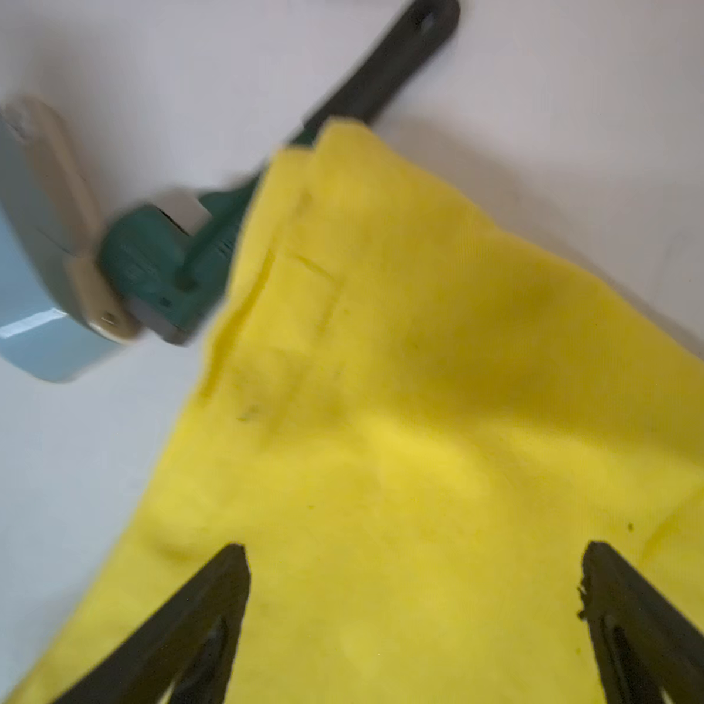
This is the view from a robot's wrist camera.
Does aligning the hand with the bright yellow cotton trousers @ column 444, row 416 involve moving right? yes
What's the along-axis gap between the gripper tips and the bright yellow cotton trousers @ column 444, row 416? Looks like 66 mm.
